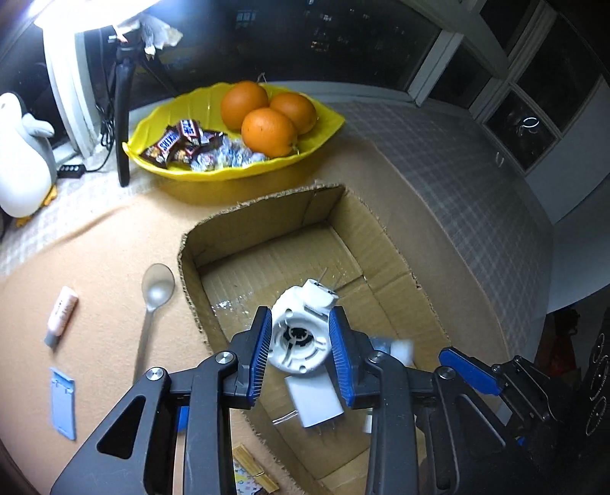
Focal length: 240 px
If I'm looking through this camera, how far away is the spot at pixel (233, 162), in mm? Approximately 251 millimetres
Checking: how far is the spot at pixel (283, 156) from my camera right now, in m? Approximately 0.272 metres
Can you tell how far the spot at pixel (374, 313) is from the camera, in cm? Approximately 23.2 centimetres
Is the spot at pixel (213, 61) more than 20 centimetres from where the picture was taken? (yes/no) Yes
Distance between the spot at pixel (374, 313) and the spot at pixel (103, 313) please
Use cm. Approximately 28.2 centimetres
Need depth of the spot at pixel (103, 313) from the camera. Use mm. Approximately 167 millimetres
